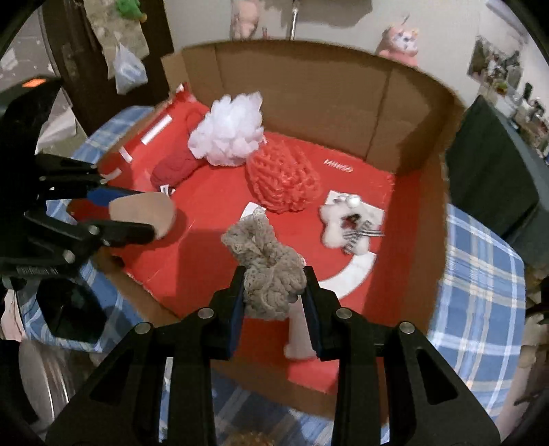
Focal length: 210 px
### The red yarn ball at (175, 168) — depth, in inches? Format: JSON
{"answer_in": 9}

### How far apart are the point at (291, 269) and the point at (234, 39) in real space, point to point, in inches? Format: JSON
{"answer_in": 10}

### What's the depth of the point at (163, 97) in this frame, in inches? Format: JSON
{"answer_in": 47}

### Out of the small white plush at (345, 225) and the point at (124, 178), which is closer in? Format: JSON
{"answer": "small white plush at (345, 225)"}

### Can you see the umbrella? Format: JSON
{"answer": false}

